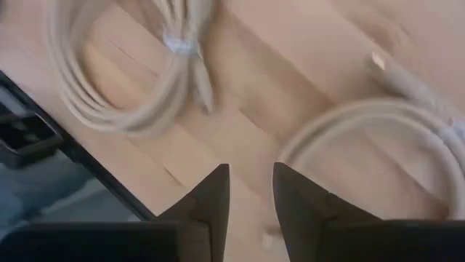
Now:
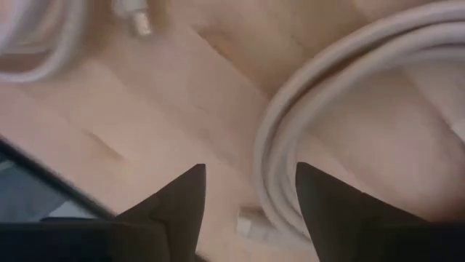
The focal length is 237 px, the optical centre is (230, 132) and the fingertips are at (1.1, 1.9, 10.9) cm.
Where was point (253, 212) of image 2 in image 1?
[276, 231]
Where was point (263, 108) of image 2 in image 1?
[278, 154]
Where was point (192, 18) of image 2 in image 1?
[235, 102]
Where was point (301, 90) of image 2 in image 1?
[299, 143]
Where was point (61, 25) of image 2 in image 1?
[163, 108]
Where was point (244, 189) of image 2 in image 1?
[267, 212]
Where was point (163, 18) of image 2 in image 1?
[220, 103]
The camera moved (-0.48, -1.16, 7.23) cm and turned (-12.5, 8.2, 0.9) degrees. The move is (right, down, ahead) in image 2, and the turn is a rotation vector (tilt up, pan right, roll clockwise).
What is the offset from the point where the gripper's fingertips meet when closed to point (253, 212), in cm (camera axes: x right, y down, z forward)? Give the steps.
Same point in image 1: (276, 231)
Lens distortion: small
Without the rotation = (276, 231) rotated by (12.5, -8.2, -0.9) degrees = (241, 173)
Parallax in y = 173 - 212 = -39 px
Pixels from centre = 173 - 132 = 41 px
Depth = (focal length × move down - pixels from centre × move ahead) / parallax = (237 × (-1.16) - 41 × 7.23) / (-39) = (-274.92 - 296.43) / (-39) = -571.35 / (-39) = 14.7 cm
Right of the camera = (x - centre x) × depth / focal length = (253 - 230) × 14.7 / 237 = 1.4 cm
Down from the camera = (y - centre y) × depth / focal length = (212 - 132) × 14.7 / 237 = 5.0 cm
Offset = (right, down, depth) - fingertips = (1.4, 5.0, 14.7) - (1.1, 1.9, 10.9) = (0.3, 3.1, 3.8) cm
If I closed now, would that point be between the fingertips? no
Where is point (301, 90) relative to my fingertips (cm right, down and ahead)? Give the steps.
Same point in image 1: (299, 143)
Lens distortion: small
Without the rotation = (299, 143) rotated by (12.5, -8.2, -0.9) degrees = (264, 90)
Parallax in x = 264 - 301 = -37 px
Pixels from centre = 264 - 230 = 34 px
Depth = (focal length × move right - pixels from centre × move ahead) / parallax = (237 × (-0.48) - 34 × 7.23) / (-37) = (-113.76 - 245.82) / (-37) = -359.58 / (-37) = 9.7 cm
Right of the camera = (x - centre x) × depth / focal length = (301 - 230) × 9.7 / 237 = 2.9 cm
Down from the camera = (y - centre y) × depth / focal length = (90 - 132) × 9.7 / 237 = -1.7 cm
Offset = (right, down, depth) - fingertips = (2.9, -1.7, 9.7) - (1.1, 1.9, 10.9) = (1.8, -3.6, -1.2) cm
If I closed now, would that point be between the fingertips? no
